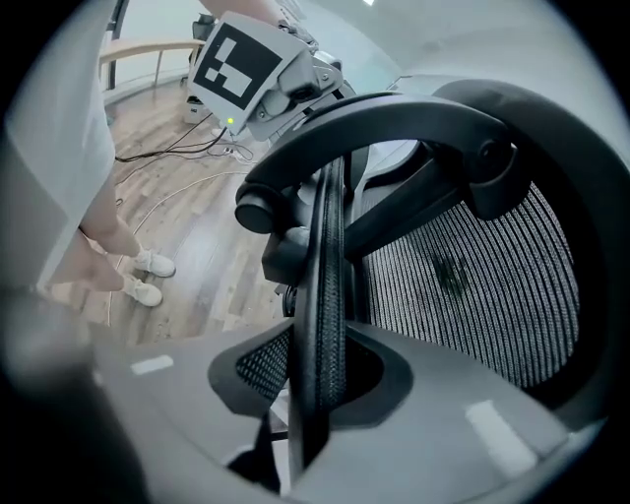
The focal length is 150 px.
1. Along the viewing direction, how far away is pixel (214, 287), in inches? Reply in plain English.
Looking through the camera, pixel (214, 287) is about 28.4 inches away.
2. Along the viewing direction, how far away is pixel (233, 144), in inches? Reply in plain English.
Looking through the camera, pixel (233, 144) is about 46.9 inches away.
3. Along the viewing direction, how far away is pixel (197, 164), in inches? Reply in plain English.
Looking through the camera, pixel (197, 164) is about 34.9 inches away.
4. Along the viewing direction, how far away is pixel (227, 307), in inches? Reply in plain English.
Looking through the camera, pixel (227, 307) is about 28.7 inches away.
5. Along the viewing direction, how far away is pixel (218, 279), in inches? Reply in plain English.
Looking through the camera, pixel (218, 279) is about 29.7 inches away.
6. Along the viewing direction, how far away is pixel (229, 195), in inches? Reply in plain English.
Looking through the camera, pixel (229, 195) is about 39.3 inches away.
